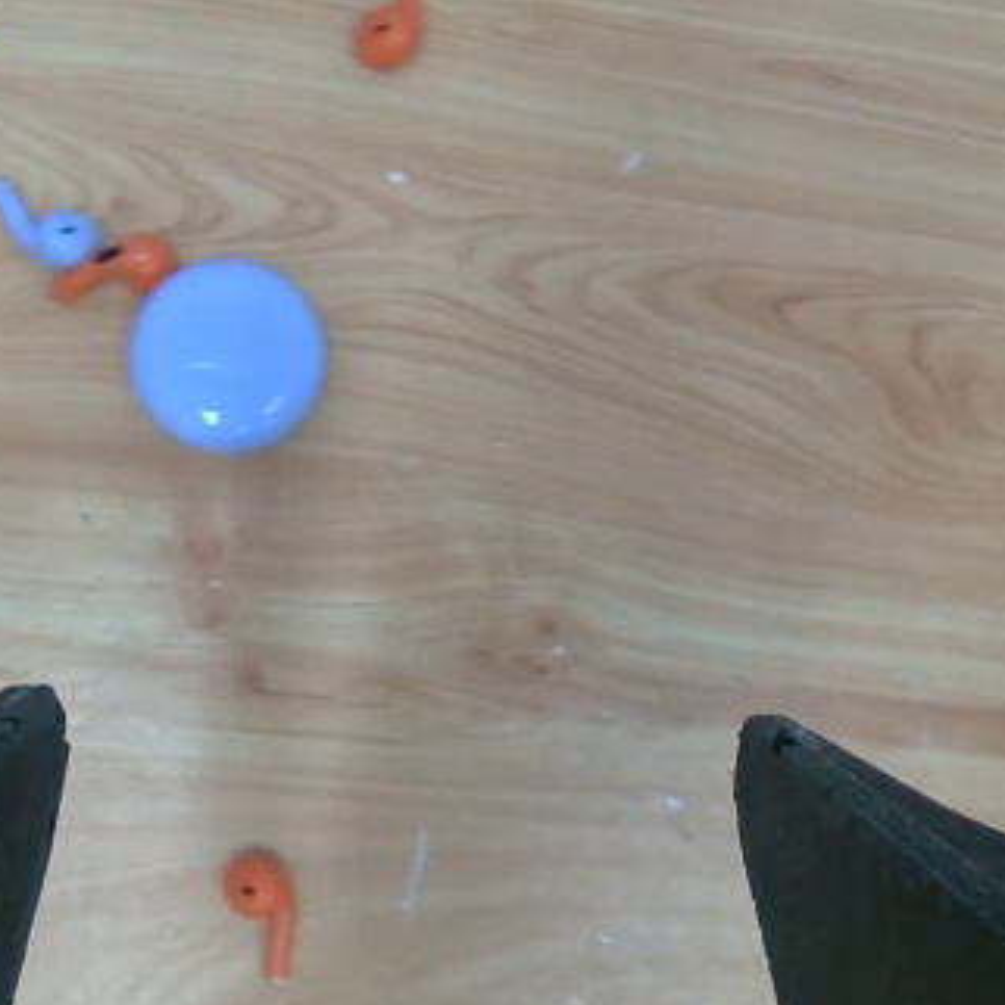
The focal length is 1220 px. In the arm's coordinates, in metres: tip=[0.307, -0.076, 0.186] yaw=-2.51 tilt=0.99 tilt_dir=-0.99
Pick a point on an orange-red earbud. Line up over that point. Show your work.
Orange-red earbud: at (257, 875)
Where the gripper would land: (348, 724)
Offset right in the picture ≈ -0.022 m
Offset up in the picture ≈ -0.038 m
Picture right, in the arm's axes = (cos(yaw), sin(yaw)) = (cos(-2.51), sin(-2.51)) = (-0.807, -0.590)
Picture up, in the arm's axes = (-sin(yaw), cos(yaw)) = (0.590, -0.807)
Move = offset right · picture right + offset up · picture up = -0.022 · (-0.807, -0.590) + (-0.038) · (0.590, -0.807) = (-0.005, 0.044) m
New position = tip + move = (0.307, -0.076) + (-0.005, 0.044) = (0.302, -0.032) m
Distance to move = √((-0.005)² + 0.044²) = 0.044 m
Lined up before the move (within 0.02 m)? 0.044 ≥ 0.02, so no
